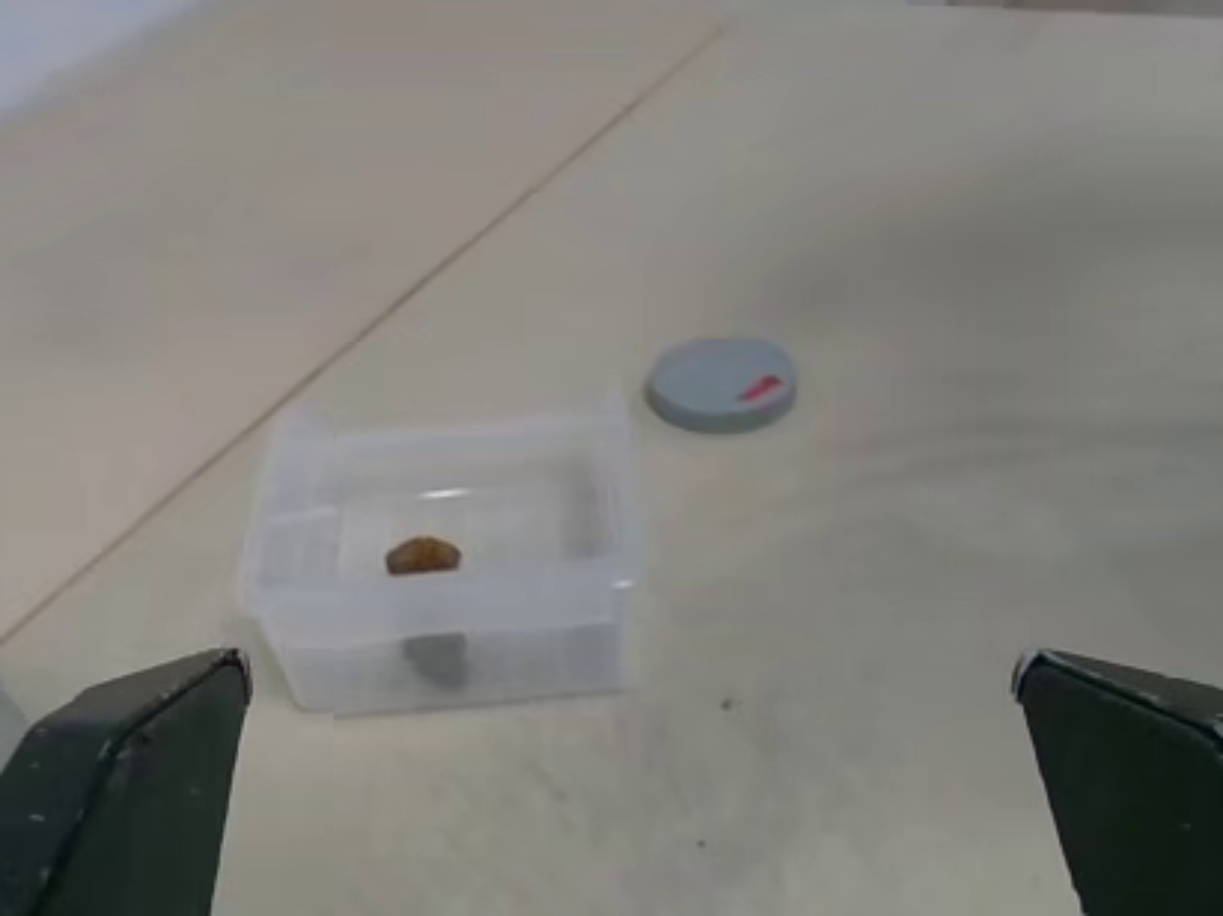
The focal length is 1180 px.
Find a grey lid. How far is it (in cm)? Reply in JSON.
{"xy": [724, 388], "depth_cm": 37.7}
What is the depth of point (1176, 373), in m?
0.359
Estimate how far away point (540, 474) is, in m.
0.361
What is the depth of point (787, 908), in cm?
24.1
